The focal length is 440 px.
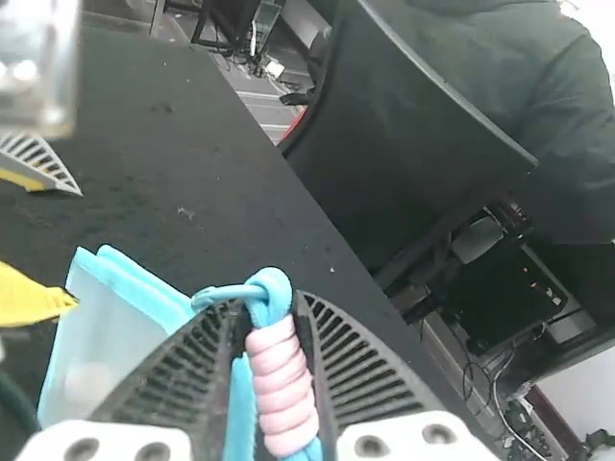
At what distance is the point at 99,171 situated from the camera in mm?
456

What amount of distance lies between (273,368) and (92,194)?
0.380m

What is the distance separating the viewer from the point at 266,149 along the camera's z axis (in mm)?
615

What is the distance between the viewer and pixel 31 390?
30.3 centimetres

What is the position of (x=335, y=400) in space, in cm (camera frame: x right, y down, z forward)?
(0.7, 3.4, 8.6)

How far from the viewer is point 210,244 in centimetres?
46.2

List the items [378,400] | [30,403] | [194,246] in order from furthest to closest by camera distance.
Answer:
[194,246]
[30,403]
[378,400]

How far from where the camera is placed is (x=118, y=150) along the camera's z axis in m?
0.487

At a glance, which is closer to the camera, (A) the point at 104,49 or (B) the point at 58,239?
(B) the point at 58,239

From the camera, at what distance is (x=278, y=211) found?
0.544 meters

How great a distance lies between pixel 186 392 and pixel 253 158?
519 millimetres

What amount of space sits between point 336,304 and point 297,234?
0.327 feet

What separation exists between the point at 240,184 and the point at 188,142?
85 millimetres

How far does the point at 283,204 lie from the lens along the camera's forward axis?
0.558 metres

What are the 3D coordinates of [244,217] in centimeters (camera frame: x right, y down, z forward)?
(-6.7, -1.2, 51.0)

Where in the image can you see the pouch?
(107,327)

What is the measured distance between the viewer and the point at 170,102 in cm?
58.2

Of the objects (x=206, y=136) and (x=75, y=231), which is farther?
(x=206, y=136)
